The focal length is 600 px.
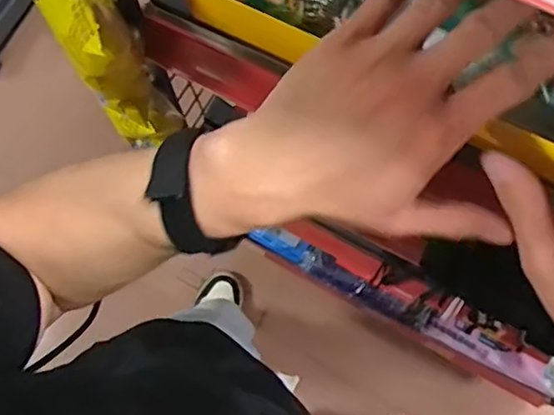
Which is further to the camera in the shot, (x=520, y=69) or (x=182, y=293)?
(x=182, y=293)

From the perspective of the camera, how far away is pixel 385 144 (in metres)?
0.279

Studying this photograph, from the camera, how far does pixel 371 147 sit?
280 mm

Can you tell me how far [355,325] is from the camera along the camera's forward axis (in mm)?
1431

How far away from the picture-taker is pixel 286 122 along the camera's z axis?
0.288 metres

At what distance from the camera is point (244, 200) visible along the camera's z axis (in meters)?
0.293

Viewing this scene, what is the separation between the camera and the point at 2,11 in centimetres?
138.5

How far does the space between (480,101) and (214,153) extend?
13.1 centimetres

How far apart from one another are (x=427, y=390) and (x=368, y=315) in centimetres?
21.2

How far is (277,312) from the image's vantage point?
55.95 inches

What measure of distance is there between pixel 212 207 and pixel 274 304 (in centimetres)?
114.1

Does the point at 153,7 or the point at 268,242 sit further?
the point at 268,242

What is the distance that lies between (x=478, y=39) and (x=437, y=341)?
3.542 ft

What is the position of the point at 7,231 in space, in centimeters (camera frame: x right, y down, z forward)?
(-16.4, 1.4, 36.2)

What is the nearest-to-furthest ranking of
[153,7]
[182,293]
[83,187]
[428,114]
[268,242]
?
[428,114] < [83,187] < [153,7] < [268,242] < [182,293]

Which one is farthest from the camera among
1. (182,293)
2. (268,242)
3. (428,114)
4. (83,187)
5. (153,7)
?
(182,293)

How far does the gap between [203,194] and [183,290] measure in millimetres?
1150

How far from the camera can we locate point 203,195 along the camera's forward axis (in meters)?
0.300

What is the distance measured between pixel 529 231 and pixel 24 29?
1.467 meters

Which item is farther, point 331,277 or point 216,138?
point 331,277

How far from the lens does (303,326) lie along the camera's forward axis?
1436mm

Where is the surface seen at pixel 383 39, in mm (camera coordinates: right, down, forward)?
(52, -83, 289)

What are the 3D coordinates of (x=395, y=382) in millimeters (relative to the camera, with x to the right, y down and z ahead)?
(268, 395, 1435)
